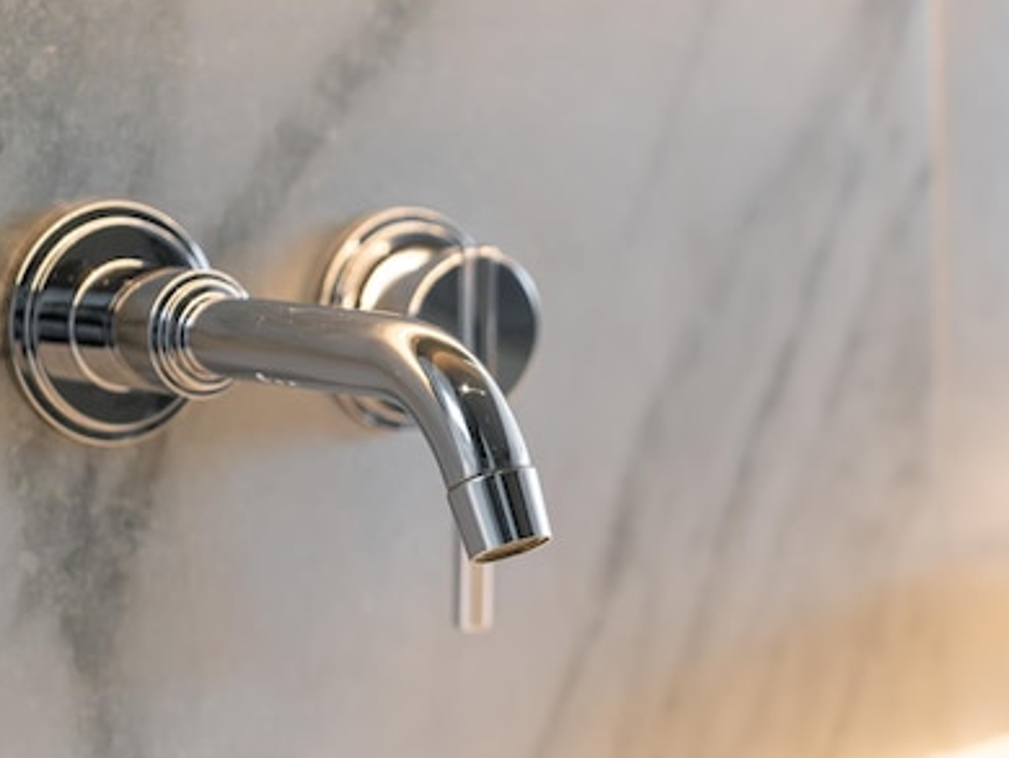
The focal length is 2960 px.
Query: how far the faucet aerator at pixel x=500, y=513 from the faucet handle at pixel x=443, y=301
Result: About 6.1 inches.
Query: Report the depth value at the round wall flange at pixel x=84, y=316.
Result: About 31.2 inches.
Query: What is the depth value of point x=373, y=485?
Result: About 35.3 inches.
Query: How far back from the lens is point x=583, y=135?
Result: About 37.2 inches.
